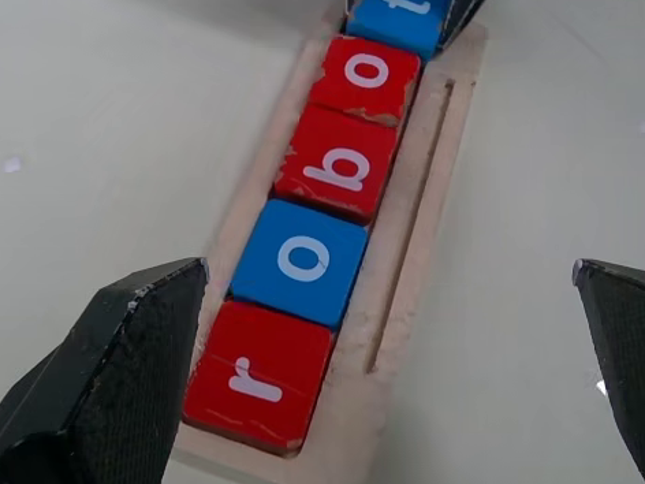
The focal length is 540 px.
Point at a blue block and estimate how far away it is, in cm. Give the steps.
Pixel: (298, 264)
Edge pixels: (246, 245), (354, 279)
Size in the image = √((354 - 246)² + (279 - 245)²) = 113 px
Physical size ≈ 3.1 cm
Depth = focal length × physical size / size in the image = 540 × 3.1 / 113 = 14.8 cm
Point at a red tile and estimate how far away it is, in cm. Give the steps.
Pixel: (368, 78)
Edge pixels: (322, 65), (411, 93)
Size in the image = √((411 - 322)² + (93 - 65)²) = 93 px
Physical size ≈ 3.0 cm
Depth = focal length × physical size / size in the image = 540 × 3.0 / 93 = 17.4 cm
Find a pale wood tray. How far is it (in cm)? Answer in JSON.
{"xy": [332, 465], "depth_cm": 12.9}
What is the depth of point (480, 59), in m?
0.184
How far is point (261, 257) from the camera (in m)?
0.147
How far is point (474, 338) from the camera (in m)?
0.147
